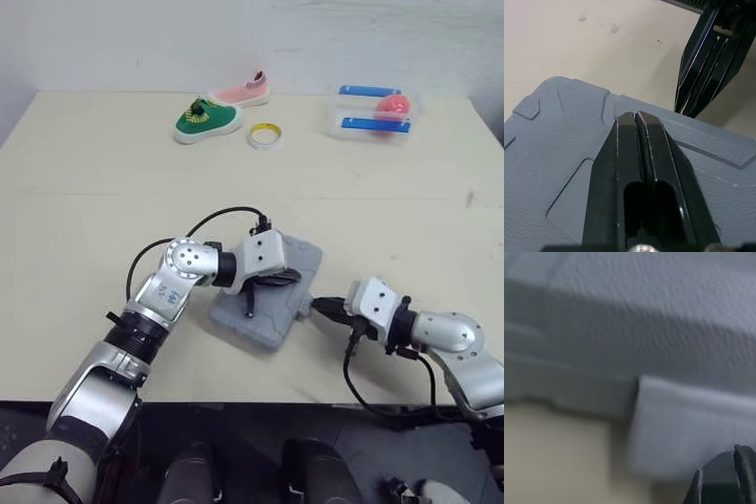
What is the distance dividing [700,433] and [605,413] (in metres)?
0.03

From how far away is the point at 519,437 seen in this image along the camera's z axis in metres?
0.11

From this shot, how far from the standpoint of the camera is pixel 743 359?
86mm

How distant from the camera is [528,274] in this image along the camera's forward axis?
85 mm

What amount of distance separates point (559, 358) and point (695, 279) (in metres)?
0.03

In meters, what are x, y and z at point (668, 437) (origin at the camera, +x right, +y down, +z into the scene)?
(0.007, 0.012, 0.092)

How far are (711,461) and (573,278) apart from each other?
40 millimetres

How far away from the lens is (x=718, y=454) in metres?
0.09

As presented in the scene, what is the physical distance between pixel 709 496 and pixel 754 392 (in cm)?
2.8

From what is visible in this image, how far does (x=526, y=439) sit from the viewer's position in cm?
11.2

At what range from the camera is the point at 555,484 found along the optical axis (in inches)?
4.16

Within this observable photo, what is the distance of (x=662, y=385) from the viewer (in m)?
0.09

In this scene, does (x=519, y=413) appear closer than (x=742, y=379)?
No

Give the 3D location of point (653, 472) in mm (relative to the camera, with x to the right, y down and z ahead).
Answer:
(5, 19, 93)

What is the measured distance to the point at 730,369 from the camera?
0.289 ft

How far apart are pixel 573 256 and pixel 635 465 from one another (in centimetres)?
4.0

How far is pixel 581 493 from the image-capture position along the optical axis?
0.10 m

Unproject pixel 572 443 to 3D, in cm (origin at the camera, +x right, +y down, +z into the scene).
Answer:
(-1.3, 1.5, 11.2)
